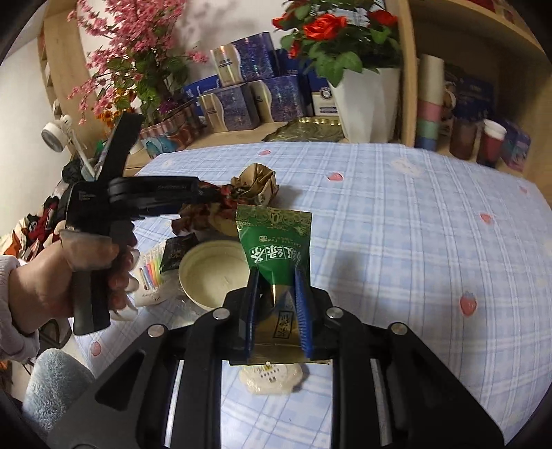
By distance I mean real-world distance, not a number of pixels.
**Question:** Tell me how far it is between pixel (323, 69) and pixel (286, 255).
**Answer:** About 13.3 inches.

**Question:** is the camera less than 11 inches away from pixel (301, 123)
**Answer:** Nope.

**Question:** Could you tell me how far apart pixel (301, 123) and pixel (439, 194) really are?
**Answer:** About 19.2 inches.

